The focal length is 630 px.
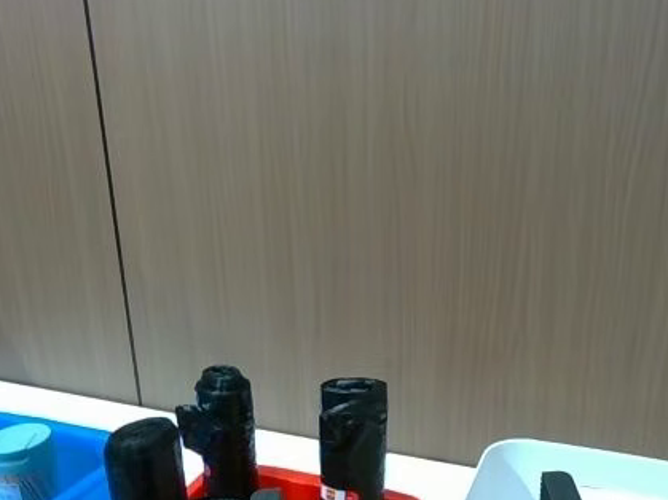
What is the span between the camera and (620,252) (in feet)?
1.657

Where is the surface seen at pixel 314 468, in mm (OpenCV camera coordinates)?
(-19, 219, 615)

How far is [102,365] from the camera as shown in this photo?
76.3 cm

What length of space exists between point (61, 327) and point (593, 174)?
2.034 ft

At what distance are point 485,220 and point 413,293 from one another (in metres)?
0.099

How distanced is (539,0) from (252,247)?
0.347m

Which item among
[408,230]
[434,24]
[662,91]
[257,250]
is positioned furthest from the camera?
[257,250]

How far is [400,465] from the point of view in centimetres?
61.7

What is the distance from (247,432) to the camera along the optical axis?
1.482 feet

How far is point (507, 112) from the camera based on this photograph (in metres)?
0.521

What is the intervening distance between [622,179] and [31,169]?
619 millimetres

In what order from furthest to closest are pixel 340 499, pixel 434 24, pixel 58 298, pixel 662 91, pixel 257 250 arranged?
pixel 58 298, pixel 257 250, pixel 434 24, pixel 662 91, pixel 340 499

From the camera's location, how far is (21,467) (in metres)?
0.511

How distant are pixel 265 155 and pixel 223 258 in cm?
11.9

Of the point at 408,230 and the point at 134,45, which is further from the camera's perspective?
the point at 134,45

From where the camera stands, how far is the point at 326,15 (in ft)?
1.867

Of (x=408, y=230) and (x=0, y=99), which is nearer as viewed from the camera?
(x=408, y=230)

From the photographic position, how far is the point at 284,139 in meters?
0.611

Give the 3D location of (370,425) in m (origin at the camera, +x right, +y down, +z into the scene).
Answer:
(0.024, 0.117, 0.408)

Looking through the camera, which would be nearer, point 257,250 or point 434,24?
point 434,24

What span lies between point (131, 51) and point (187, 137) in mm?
99

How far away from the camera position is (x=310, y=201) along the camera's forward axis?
0.613 meters

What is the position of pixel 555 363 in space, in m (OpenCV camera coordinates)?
(0.202, 0.104, 0.549)
